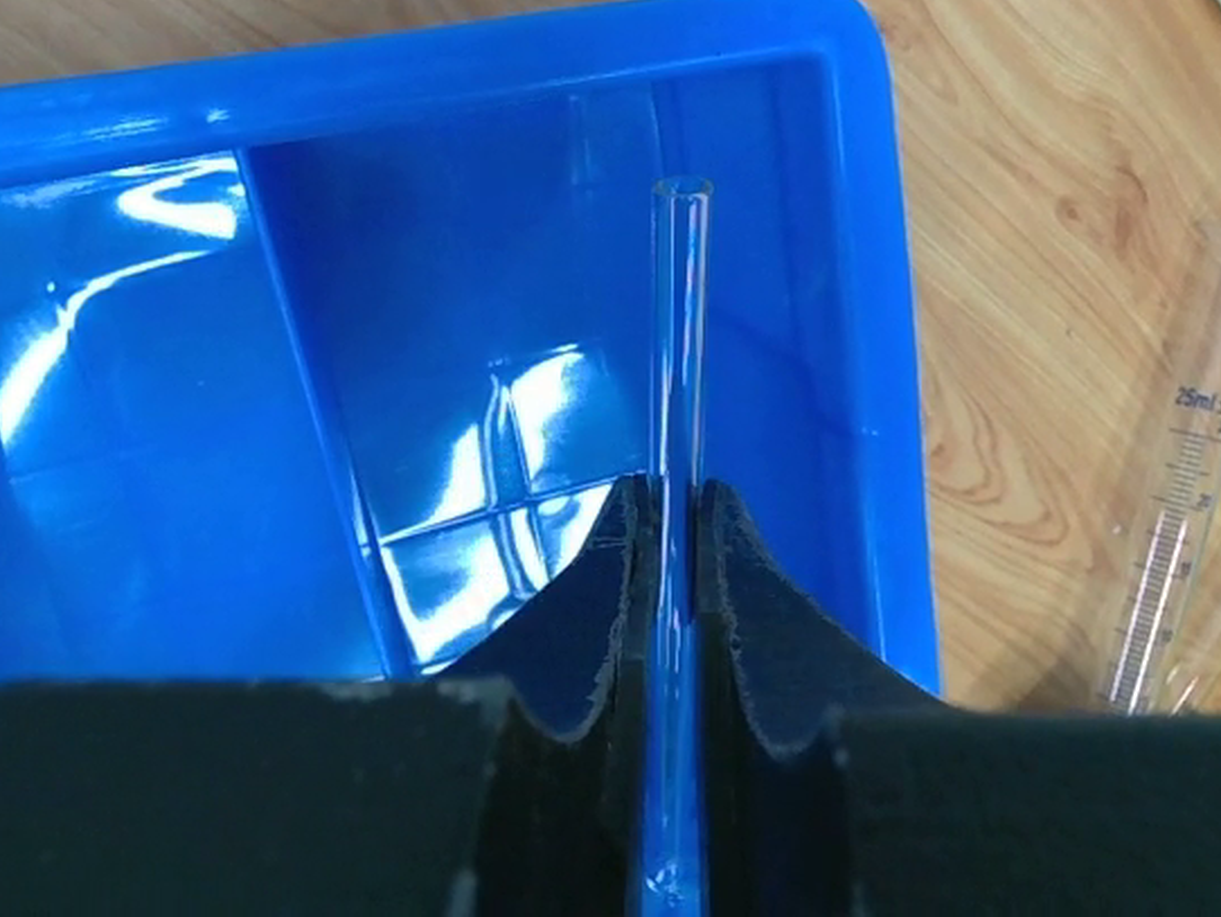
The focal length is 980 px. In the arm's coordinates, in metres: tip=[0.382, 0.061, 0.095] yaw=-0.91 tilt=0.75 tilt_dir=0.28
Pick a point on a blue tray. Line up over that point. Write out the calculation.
Blue tray: pixel (181, 332)
Going straight down, the gripper lands at: (560, 390)
Offset right in the image ≈ -0.078 m
Offset up in the image ≈ 0.016 m
Image right, in the arm's axes = (cos(yaw), sin(yaw)) = (cos(-0.91), sin(-0.91)) = (0.614, -0.790)
Image up, in the arm's axes = (-sin(yaw), cos(yaw)) = (0.790, 0.614)
Move = offset right × image right + offset up × image up = -0.078 × (0.614, -0.790) + 0.016 × (0.790, 0.614) = (-0.035, 0.071) m
Target = tip + move = (0.382, 0.061) + (-0.035, 0.071) = (0.347, 0.132) m
Length of the move = √((-0.035)² + 0.071²) = 0.079 m
Already lined up (within 0.02 m)? 0.079 ≥ 0.02, so no
